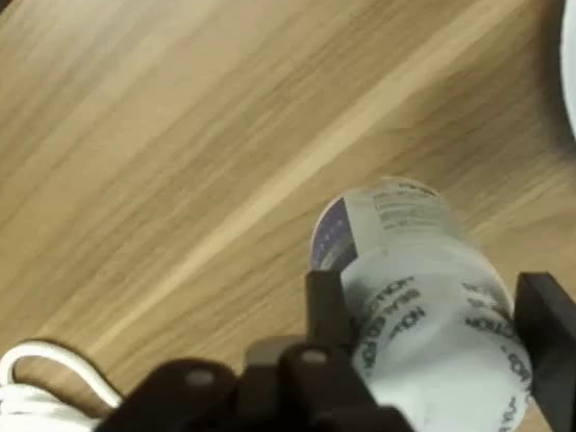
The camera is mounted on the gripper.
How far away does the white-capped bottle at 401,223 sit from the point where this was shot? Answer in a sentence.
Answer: In camera coordinates, the white-capped bottle at 401,223 has a depth of 185 mm.
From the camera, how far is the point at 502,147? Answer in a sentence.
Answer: The picture puts the point at 502,147 at a depth of 306 mm.
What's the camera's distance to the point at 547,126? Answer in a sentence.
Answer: The point at 547,126 is at a depth of 300 mm.
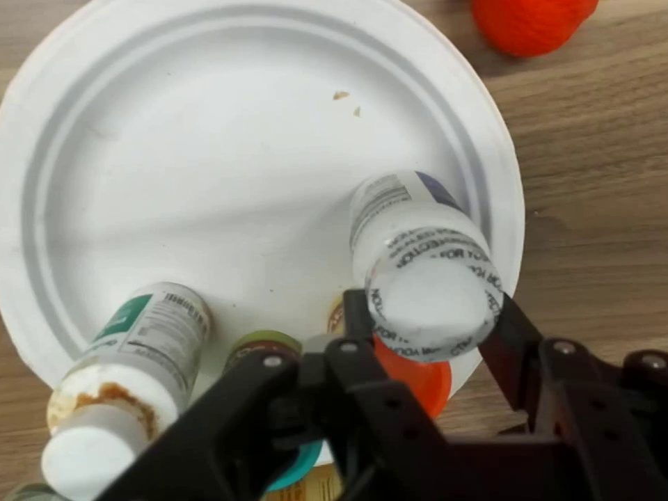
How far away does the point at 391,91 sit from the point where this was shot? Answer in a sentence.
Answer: In camera coordinates, the point at 391,91 has a depth of 202 mm.
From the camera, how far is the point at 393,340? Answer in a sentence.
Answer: The picture puts the point at 393,340 at a depth of 151 mm.
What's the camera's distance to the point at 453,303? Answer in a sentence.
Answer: The point at 453,303 is at a depth of 146 mm.
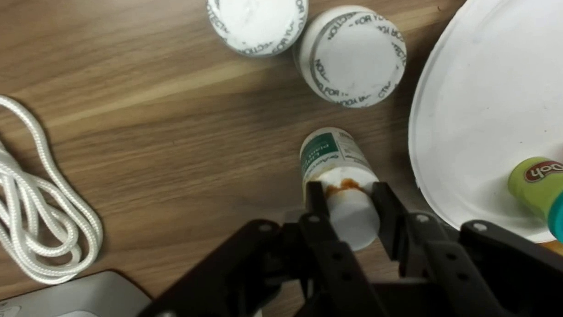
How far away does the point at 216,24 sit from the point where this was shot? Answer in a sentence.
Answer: In camera coordinates, the point at 216,24 has a depth of 134 mm.
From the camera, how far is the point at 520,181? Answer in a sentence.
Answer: The picture puts the point at 520,181 at a depth of 247 mm.
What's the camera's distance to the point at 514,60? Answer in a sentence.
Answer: The point at 514,60 is at a depth of 224 mm.
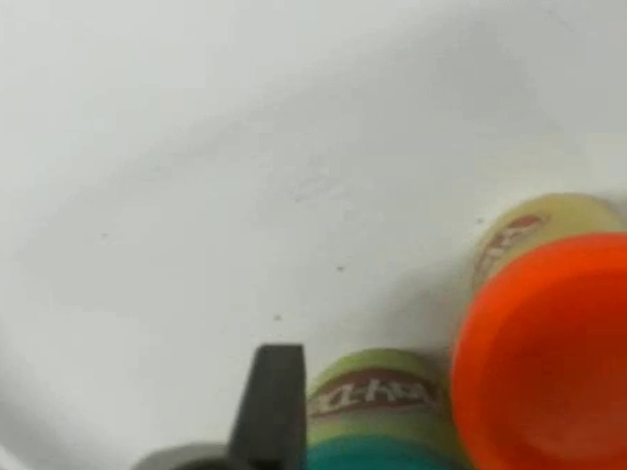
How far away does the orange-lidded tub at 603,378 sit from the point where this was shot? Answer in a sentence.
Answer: In camera coordinates, the orange-lidded tub at 603,378 has a depth of 169 mm.
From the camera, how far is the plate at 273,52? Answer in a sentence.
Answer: The picture puts the plate at 273,52 at a depth of 207 mm.
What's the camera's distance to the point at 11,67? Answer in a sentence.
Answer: The point at 11,67 is at a depth of 212 mm.
